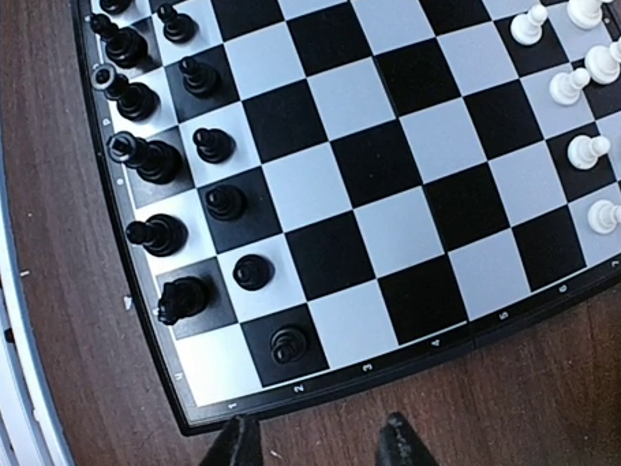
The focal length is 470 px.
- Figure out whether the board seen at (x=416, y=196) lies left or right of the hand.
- To bring the tool in line with the board seen at (x=416, y=196), nudge it right.
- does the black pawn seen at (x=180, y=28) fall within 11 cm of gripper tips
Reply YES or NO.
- NO
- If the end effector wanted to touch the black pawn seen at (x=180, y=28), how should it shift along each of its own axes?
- In the end effector's own frame, reaching the black pawn seen at (x=180, y=28) takes a move of 6.4 cm left, 7.2 cm up and 15.9 cm forward.
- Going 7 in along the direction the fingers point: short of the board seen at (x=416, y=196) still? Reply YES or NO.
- NO
